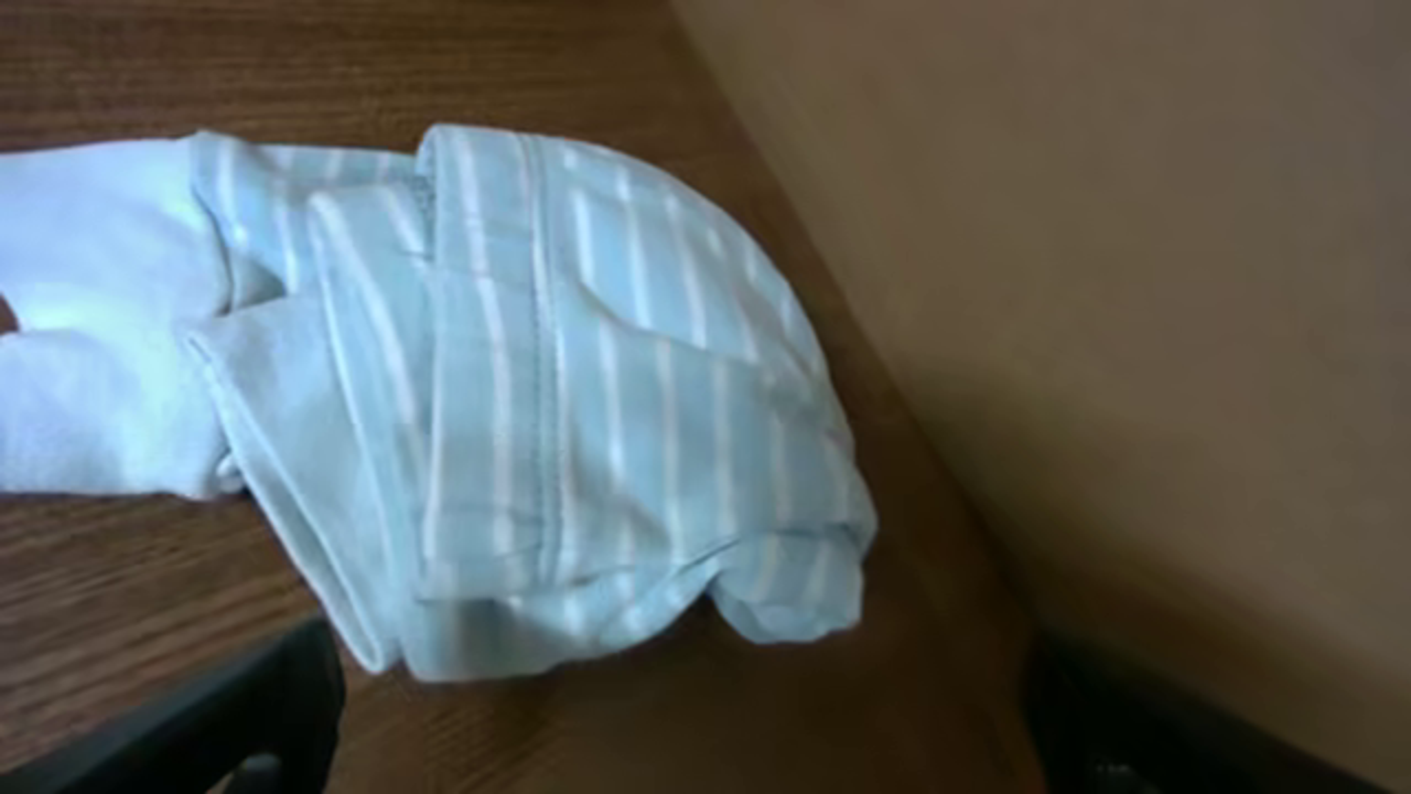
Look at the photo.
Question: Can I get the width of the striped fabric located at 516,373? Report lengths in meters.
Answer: 0.114 meters

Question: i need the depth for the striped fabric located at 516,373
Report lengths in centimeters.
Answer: 12.3 centimeters

